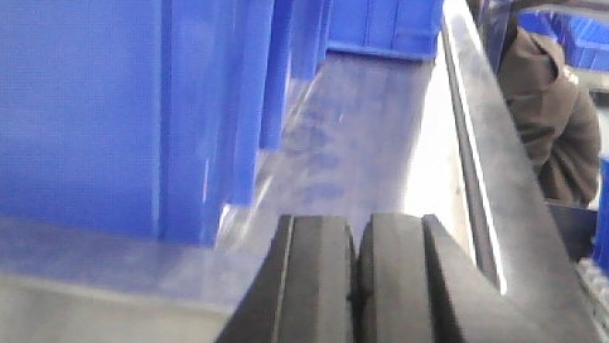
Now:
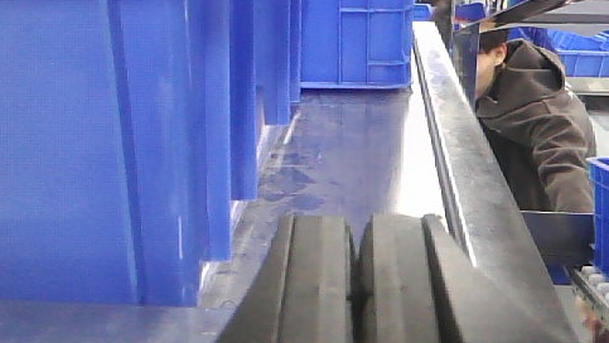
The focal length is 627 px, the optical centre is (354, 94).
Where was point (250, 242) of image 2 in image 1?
[268, 194]
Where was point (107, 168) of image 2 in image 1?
[141, 99]
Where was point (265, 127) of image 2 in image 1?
[290, 81]
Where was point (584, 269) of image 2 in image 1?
[581, 262]
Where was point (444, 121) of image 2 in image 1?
[470, 96]
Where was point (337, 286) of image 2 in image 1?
moved
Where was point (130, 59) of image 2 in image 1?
out of view
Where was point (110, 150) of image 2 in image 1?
[145, 81]
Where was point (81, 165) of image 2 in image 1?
[115, 93]
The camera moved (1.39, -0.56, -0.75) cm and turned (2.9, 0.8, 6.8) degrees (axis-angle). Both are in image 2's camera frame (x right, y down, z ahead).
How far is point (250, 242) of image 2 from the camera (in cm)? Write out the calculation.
Match in image 1: (268, 194)
Lens distortion: small
With the camera's turn undone = (268, 194) rotated by (-2.9, -0.8, -6.8) degrees = (273, 237)
Shift in x = 273 - 250 = 23 px
Pixels from centre = 273 - 354 = -81 px
Depth = (focal length * move right - pixels from centre * move ahead) / shift = (627 * 1.39 - (-81) * (-0.75)) / 23 = (871.53 - 60.75) / 23 = 810.78 / 23 = 35.3 cm
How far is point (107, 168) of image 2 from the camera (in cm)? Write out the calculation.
Match in image 1: (141, 99)
Lens distortion: small
With the camera's turn undone = (141, 99) rotated by (-2.9, -0.8, -6.8) degrees = (135, 157)
Shift in x = 135 - 107 = 28 px
Pixels from centre = 135 - 354 = -219 px
Depth = (focal length * move right - pixels from centre * move ahead) / shift = (627 * 1.39 - (-219) * (-0.75)) / 28 = (871.53 - 164.25) / 28 = 707.28 / 28 = 25.3 cm
